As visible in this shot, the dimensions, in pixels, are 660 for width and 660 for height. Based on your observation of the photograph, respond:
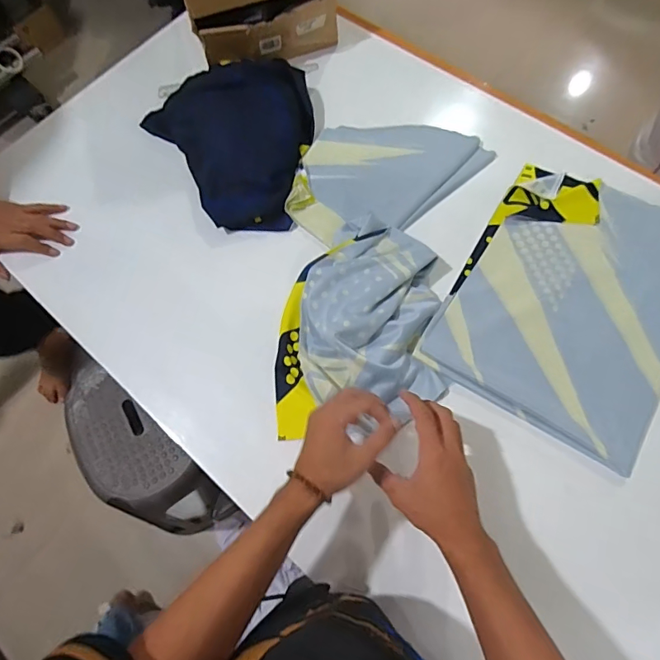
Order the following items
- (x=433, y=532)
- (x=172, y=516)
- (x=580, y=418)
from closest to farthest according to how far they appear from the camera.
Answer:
(x=433, y=532), (x=580, y=418), (x=172, y=516)

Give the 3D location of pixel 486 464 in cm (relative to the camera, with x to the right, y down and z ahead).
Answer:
(20.0, 17.2, 58.7)

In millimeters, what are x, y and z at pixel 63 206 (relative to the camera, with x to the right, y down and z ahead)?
(-449, -207, 773)

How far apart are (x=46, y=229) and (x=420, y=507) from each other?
0.70 m

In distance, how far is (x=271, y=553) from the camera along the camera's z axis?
1.417 feet

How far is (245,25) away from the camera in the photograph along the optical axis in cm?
77.1

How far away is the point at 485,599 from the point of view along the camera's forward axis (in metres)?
0.41

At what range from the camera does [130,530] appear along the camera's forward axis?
139.5cm

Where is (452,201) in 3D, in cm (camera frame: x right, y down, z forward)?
(19.4, -20.3, 72.8)

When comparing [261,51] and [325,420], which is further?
[261,51]

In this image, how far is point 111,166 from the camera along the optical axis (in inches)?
30.99

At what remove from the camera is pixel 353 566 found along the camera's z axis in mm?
559

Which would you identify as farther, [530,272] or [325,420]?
[530,272]

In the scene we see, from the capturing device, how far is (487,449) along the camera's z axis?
23.25 inches

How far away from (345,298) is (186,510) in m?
0.90

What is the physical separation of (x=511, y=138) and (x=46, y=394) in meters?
1.46

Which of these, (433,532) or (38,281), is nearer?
(433,532)

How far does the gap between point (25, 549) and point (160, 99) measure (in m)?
1.28

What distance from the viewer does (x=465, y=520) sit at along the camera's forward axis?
445 millimetres

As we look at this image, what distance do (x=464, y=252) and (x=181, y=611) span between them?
1.888ft

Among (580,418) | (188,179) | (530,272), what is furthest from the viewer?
(188,179)

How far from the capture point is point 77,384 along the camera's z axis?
1023 mm

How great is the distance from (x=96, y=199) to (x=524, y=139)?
729 mm
